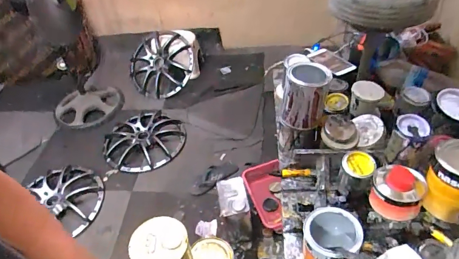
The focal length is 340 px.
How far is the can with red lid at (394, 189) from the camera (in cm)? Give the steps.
Edge pixels: (369, 193), (426, 193)
Actual size ≈ 12.3 cm
Size in pixels = 426 - 369 = 57 px
Depth = focal length × actual size / size in pixels = 340 × 12.3 / 57 = 73.4 cm
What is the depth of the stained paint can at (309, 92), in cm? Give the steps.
Edge pixels: (306, 62), (306, 130)
Actual size ≈ 17.4 cm
Size in pixels = 130 - 62 = 68 px
Depth = focal length × actual size / size in pixels = 340 × 17.4 / 68 = 87.0 cm
